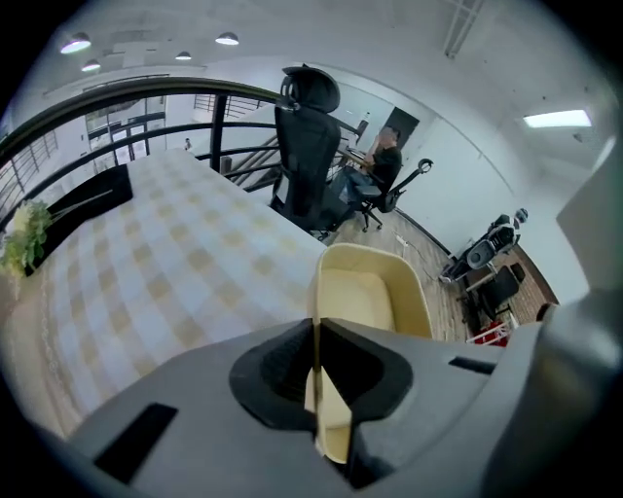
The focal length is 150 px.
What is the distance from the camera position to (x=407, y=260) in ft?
6.30

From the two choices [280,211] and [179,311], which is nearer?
[179,311]

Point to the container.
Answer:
(366,291)

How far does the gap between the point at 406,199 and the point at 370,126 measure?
7.838 ft

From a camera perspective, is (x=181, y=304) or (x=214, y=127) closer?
(x=181, y=304)

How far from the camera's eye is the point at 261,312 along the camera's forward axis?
0.19 m

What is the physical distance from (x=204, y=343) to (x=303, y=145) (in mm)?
736

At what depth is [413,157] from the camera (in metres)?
2.44

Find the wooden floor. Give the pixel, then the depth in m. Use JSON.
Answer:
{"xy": [428, 254], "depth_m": 2.372}

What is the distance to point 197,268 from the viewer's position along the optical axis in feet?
0.61

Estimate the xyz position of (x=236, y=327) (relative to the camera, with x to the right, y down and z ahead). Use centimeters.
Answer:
(-9.7, 10.1, 16.4)

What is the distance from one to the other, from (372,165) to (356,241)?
948 millimetres

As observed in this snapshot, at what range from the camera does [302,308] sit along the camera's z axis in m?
0.21

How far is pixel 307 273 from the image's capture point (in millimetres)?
256

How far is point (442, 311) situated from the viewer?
149.2 centimetres

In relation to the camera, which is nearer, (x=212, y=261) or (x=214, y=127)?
(x=212, y=261)

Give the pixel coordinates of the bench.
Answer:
(164, 262)

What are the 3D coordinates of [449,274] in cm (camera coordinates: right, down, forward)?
(244.9, 46.5, 206.3)

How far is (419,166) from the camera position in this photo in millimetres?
1342

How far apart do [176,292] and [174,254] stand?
0.214 feet
